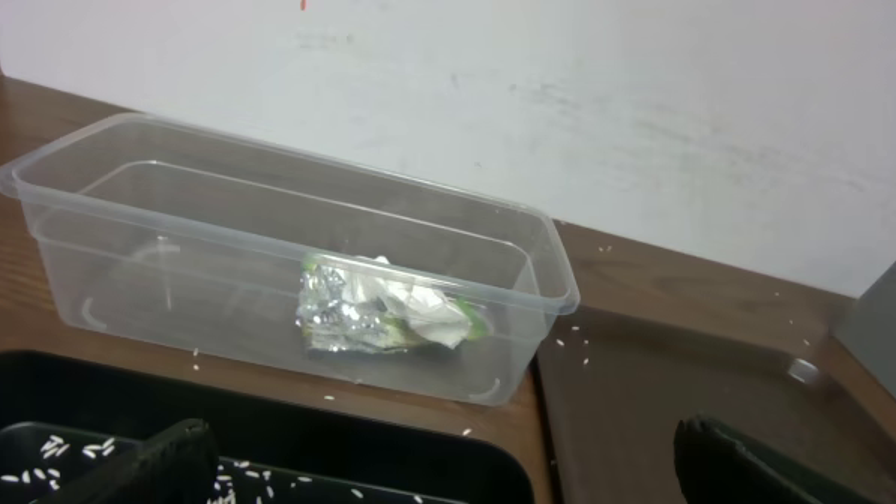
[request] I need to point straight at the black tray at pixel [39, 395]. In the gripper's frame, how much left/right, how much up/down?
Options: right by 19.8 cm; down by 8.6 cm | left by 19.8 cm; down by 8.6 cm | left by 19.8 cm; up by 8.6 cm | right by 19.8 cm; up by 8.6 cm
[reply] left by 19.8 cm; down by 8.6 cm
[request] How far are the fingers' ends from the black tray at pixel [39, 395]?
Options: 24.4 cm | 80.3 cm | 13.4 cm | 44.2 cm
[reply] 24.4 cm
